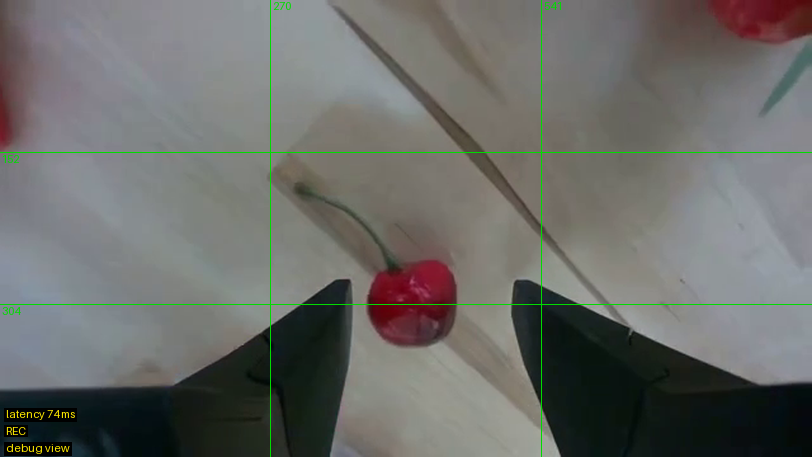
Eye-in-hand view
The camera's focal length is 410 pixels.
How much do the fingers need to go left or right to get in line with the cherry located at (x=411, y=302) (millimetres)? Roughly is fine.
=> 9mm to the left
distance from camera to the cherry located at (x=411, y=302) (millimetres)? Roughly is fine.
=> 103mm
